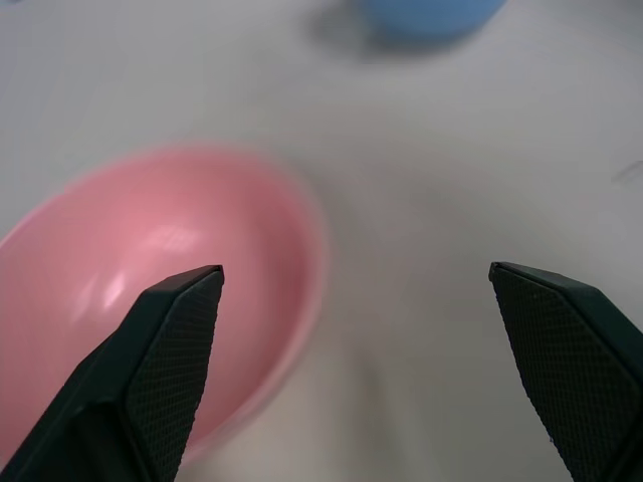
Query: please estimate depth for the spot at pixel x=156, y=303
Measure in m.
Result: 0.072 meters.
Query: Not the pixel distance, the real one: how far is the spot at pixel x=182, y=437 from the spot at pixel x=532, y=359? Measure in m.
Result: 0.072 meters.
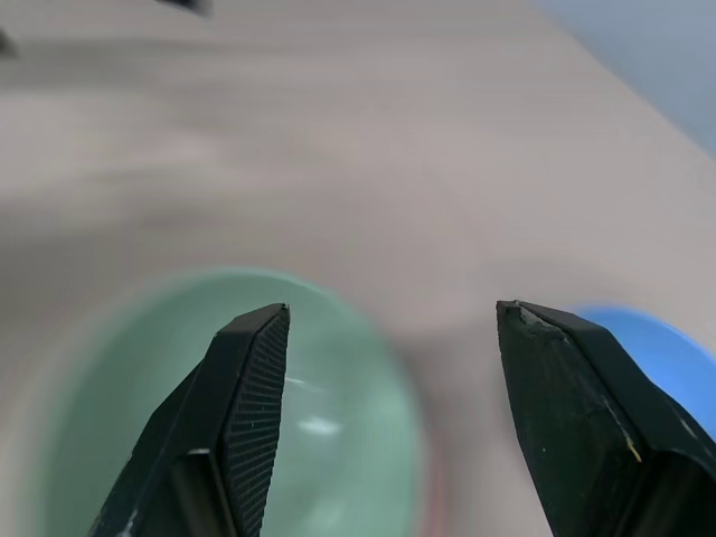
Query: please estimate depth for the spot at pixel x=520, y=397
Measure in m.
Result: 0.087 meters.
Query: Not the pixel distance, the real one: how far is the spot at pixel x=678, y=356 from the spot at pixel x=547, y=401? Measure in m.
Result: 0.248 meters.
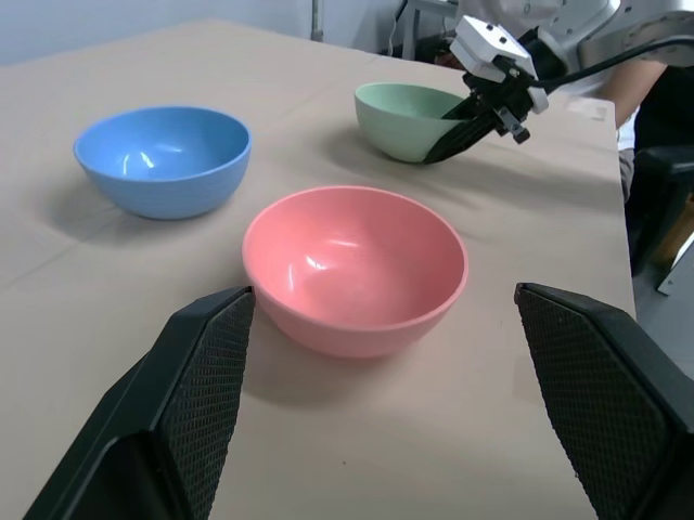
Query: please estimate depth for the spot at pixel x=232, y=199
Measure in m.
Result: 0.360 meters.
Query: Not the pixel distance, the real one: how far is the spot at pixel x=487, y=189 from the spot at pixel x=590, y=198? Measure in m.
Result: 0.102 meters.
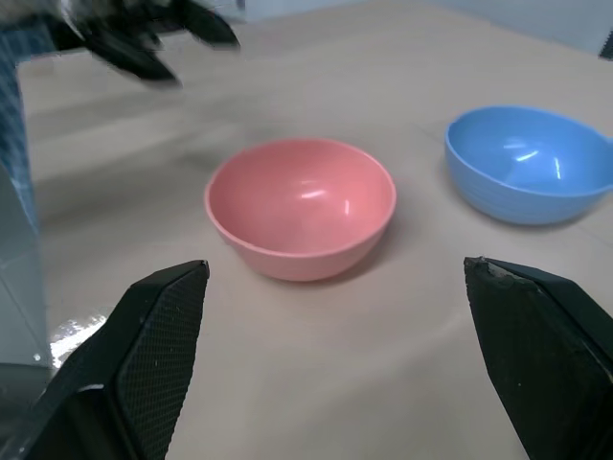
Query: please estimate depth for the spot at pixel x=60, y=166
Measure in m.
Result: 0.372 meters.
Query: Not the pixel distance, the real one: how far is the spot at pixel x=468, y=279 from the spot at pixel x=60, y=166? Measure in m.
Result: 0.401 meters.
